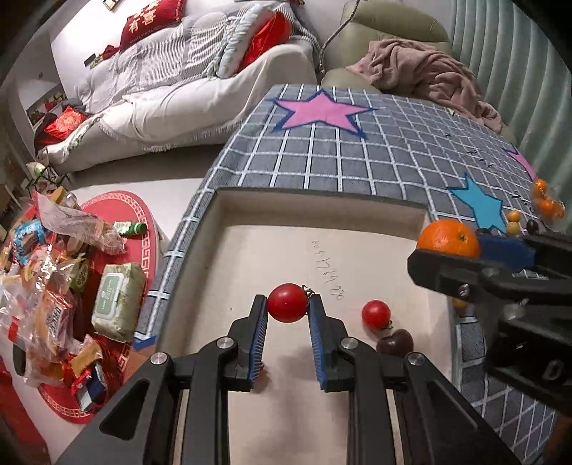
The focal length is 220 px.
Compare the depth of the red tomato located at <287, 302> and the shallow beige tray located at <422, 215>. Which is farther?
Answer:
the shallow beige tray
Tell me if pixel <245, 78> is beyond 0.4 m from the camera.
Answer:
yes
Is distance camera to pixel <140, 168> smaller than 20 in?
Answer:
no
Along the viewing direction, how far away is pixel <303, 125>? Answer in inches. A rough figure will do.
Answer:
13 in
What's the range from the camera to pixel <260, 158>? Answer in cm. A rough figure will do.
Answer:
28 cm
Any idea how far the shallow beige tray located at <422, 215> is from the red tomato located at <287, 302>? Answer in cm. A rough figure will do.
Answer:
16 cm
